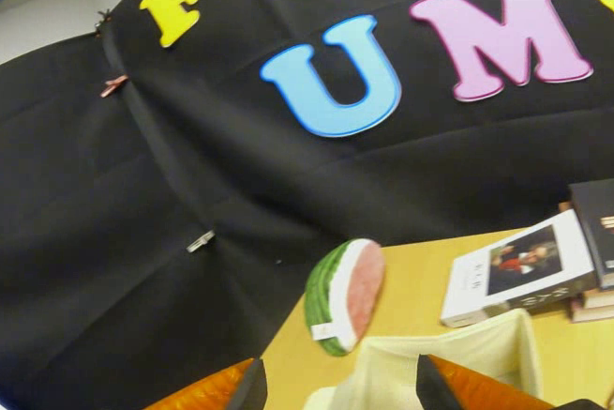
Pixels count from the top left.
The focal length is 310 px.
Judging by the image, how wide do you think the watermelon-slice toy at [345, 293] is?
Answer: Probably around 0.15 m.
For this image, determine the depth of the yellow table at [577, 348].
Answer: Roughly 0.34 m.
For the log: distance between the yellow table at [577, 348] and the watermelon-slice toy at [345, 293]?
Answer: It comes to 0.44 m.
